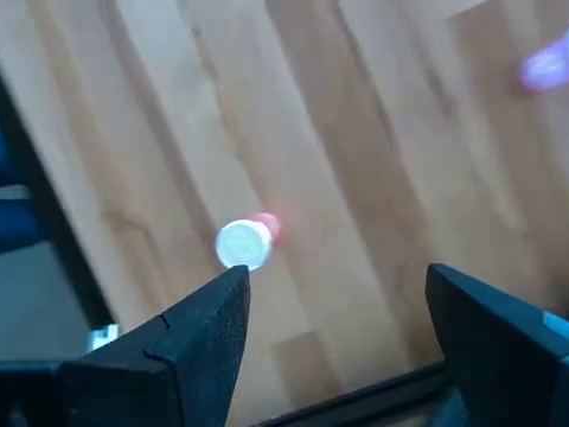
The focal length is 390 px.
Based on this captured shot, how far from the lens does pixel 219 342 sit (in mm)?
79

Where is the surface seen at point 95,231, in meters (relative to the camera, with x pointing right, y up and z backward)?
(-0.133, -0.013, -0.278)

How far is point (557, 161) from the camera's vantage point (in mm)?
227

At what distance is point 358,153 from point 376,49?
65 mm

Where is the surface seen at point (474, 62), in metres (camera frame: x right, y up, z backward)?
(0.117, 0.093, -0.228)

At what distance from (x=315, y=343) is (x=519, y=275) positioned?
14.2cm

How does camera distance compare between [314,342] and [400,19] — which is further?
[314,342]

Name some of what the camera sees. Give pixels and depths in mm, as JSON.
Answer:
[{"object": "pale-capped pink bottle", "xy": [243, 242], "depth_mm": 197}]

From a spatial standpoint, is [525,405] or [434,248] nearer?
[525,405]

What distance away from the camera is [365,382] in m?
0.26

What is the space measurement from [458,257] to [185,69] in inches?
8.52

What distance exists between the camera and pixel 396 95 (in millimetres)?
237

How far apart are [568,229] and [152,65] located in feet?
0.95

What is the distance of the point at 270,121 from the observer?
0.25m

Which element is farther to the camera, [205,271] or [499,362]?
[205,271]

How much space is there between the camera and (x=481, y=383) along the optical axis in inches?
3.03

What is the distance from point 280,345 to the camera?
26.8 cm

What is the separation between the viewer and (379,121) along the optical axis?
240 millimetres
